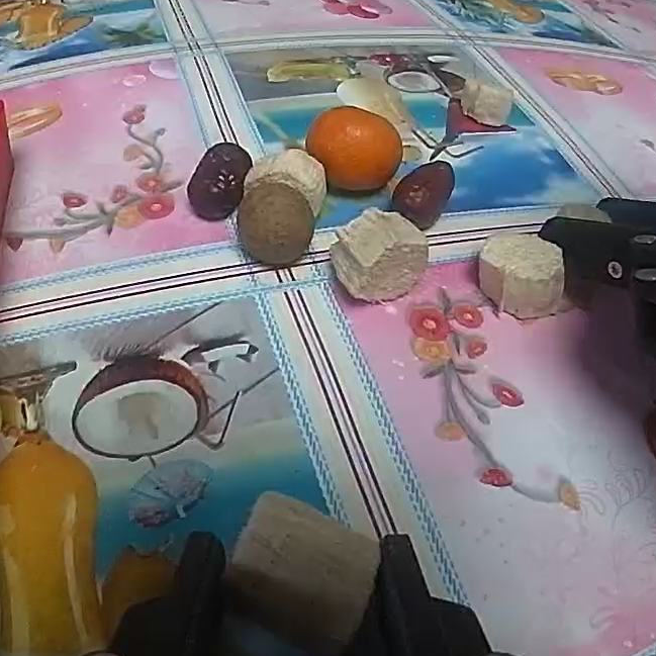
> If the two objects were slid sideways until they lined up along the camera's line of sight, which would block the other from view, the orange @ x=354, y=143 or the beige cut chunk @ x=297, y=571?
The beige cut chunk.
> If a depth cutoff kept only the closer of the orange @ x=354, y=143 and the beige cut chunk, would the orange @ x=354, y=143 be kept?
No.
